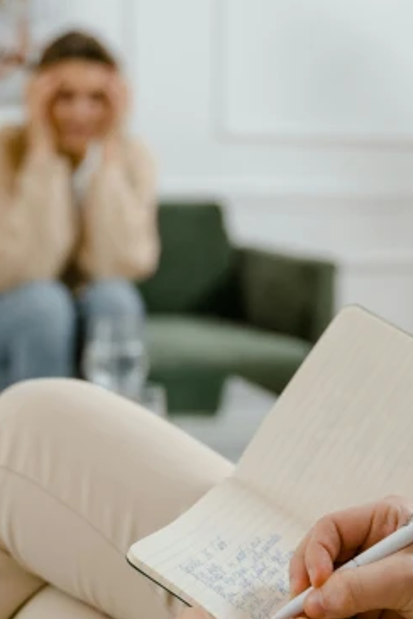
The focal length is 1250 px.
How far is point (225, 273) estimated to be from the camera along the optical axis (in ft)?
11.1

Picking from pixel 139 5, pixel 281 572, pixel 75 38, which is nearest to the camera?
pixel 281 572

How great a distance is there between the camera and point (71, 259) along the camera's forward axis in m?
3.05

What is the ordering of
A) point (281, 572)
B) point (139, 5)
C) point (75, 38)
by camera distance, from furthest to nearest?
point (139, 5) → point (75, 38) → point (281, 572)

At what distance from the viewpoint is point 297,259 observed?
306 cm

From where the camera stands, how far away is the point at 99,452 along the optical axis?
0.93 m

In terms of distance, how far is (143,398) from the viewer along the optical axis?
2.04 metres

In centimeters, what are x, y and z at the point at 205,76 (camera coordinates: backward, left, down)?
(-364, 0, -68)

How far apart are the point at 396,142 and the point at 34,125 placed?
1.32m

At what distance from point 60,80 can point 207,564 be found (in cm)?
230

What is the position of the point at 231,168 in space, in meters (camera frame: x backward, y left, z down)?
(-3.69, -0.07, -0.42)

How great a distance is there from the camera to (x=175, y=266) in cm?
334

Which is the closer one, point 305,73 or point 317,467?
point 317,467

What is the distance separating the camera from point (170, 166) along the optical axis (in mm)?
3642

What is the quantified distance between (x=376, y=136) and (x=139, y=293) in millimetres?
978

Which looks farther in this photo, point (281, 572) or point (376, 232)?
point (376, 232)

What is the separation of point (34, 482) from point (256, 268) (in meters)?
2.37

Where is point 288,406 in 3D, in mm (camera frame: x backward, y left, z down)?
(-871, -57, 67)

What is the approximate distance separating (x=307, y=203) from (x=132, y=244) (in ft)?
3.00

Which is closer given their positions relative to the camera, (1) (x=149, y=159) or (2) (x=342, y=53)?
(1) (x=149, y=159)

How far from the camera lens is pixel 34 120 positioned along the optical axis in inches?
116

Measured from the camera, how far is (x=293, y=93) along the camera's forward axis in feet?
12.2

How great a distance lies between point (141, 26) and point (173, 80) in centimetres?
18
